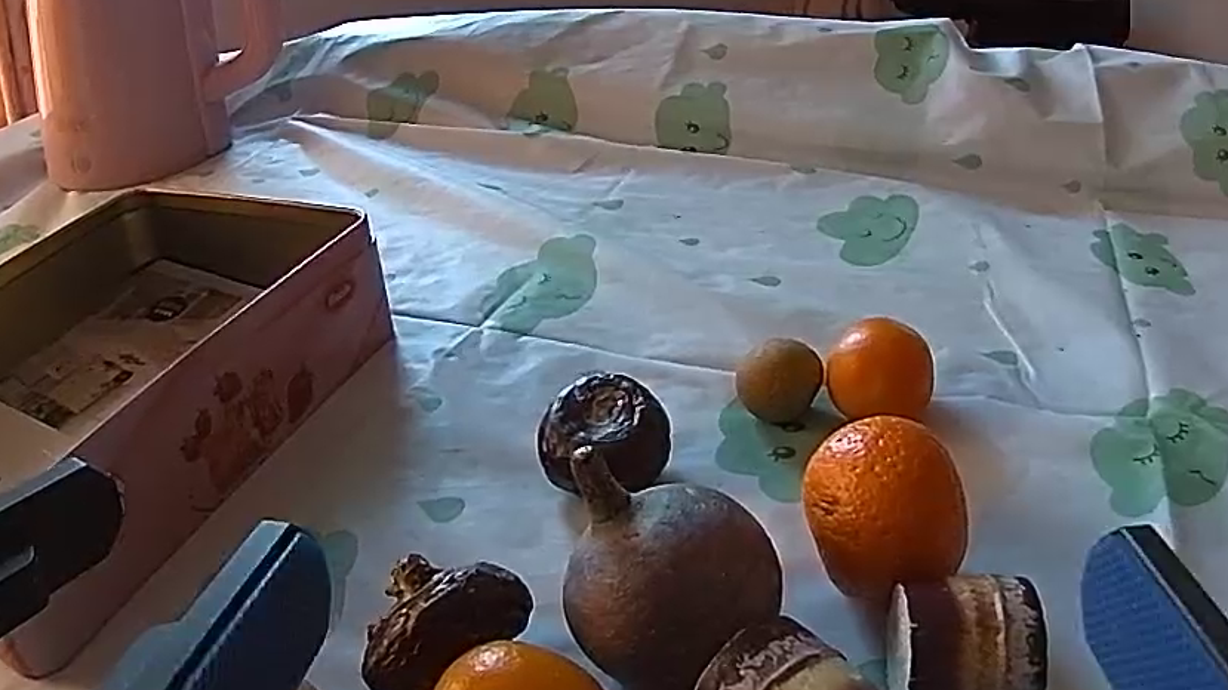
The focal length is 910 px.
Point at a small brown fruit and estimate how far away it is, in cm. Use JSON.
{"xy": [442, 613], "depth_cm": 17.3}
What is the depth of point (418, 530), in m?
0.237
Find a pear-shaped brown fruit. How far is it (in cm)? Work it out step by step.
Location: (673, 566)
Edges: (570, 559), (758, 620)
Span in pixels = sqrt((758 - 570)^2 + (620 - 559)^2) = 198 px
Actual span ≈ 4.1 cm
Depth = focal length * actual span / span in pixels = 910 * 4.1 / 198 = 18.8 cm
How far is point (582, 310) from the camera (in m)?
0.344
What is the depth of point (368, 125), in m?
0.523
